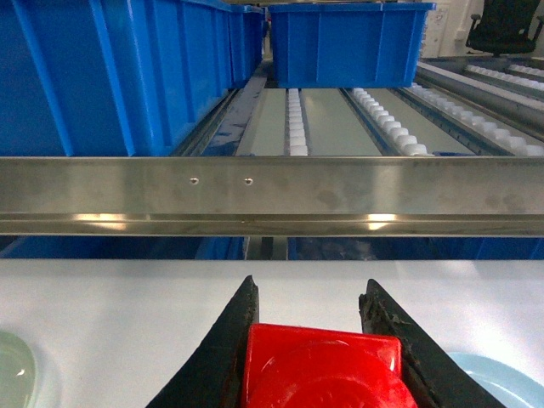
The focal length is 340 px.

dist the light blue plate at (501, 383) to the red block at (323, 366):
37.1 centimetres
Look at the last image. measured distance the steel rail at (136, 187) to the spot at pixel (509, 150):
48.3 centimetres
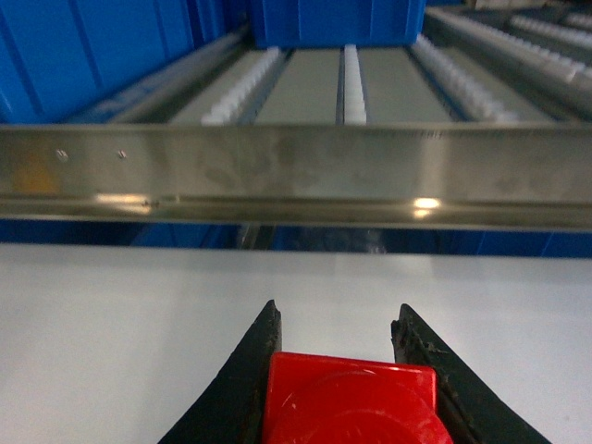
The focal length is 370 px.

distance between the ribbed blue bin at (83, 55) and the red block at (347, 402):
47.5 centimetres
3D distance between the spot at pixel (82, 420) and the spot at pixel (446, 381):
35.2 centimetres
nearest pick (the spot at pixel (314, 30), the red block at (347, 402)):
the red block at (347, 402)
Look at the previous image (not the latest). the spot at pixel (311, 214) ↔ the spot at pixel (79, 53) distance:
26.4 centimetres
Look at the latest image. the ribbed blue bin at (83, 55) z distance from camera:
40.3 centimetres
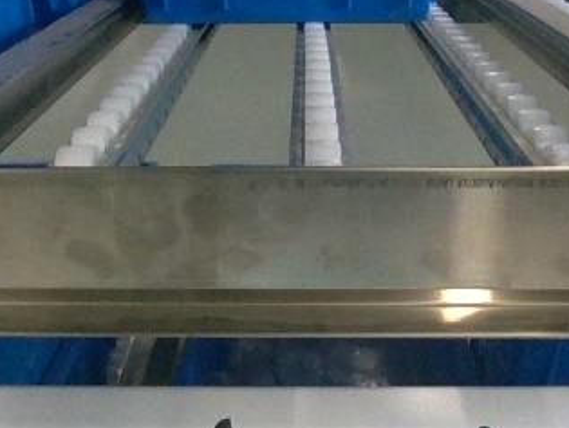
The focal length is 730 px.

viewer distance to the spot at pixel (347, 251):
36.0 centimetres
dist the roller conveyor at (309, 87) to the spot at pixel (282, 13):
24.7 centimetres
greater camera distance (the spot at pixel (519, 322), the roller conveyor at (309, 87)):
the roller conveyor at (309, 87)
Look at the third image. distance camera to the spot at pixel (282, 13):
82.0 centimetres
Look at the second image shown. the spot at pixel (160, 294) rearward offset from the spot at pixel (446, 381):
33.5 centimetres
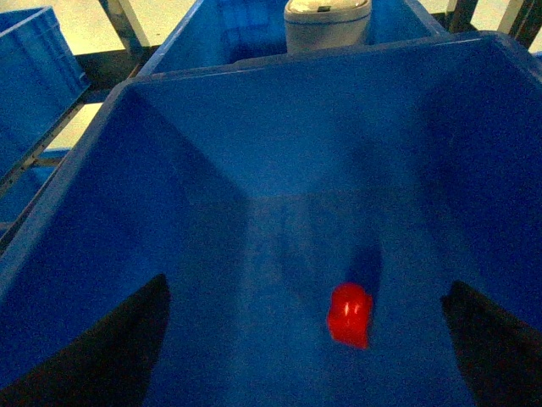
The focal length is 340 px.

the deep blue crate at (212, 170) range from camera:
40.1 centimetres
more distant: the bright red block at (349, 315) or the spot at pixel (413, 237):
the spot at pixel (413, 237)
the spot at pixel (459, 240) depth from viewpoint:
35.6 centimetres
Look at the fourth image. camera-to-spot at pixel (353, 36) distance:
51.4 centimetres
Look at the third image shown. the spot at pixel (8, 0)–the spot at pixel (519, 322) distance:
56.1 centimetres
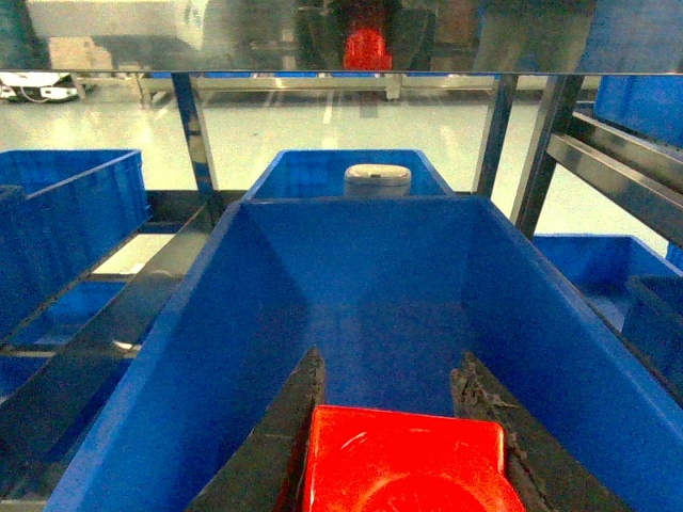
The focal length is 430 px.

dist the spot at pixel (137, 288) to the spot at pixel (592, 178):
77.2 centimetres
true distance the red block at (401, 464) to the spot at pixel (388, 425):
0.7 centimetres
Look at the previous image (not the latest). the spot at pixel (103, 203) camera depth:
26.2 centimetres
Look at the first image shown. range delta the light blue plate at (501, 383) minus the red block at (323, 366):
27.0 centimetres
